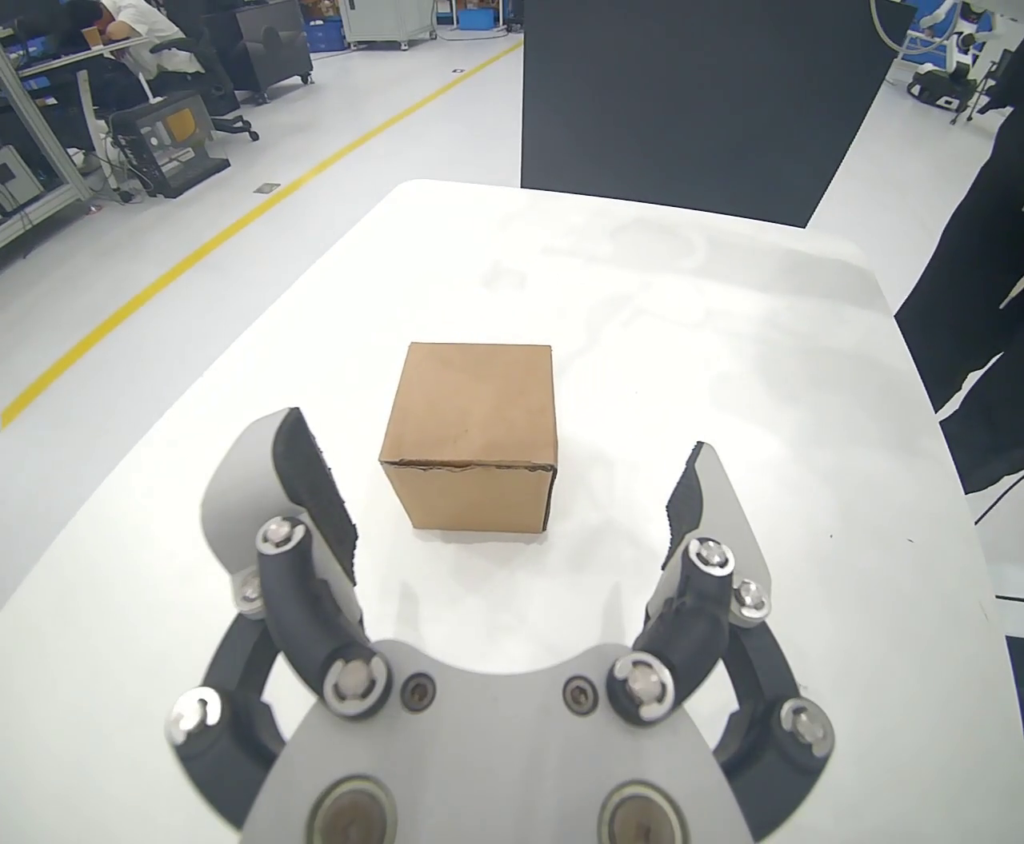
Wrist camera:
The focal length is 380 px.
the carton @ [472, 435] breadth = 3.2 inches.
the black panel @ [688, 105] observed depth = 30.7 inches.
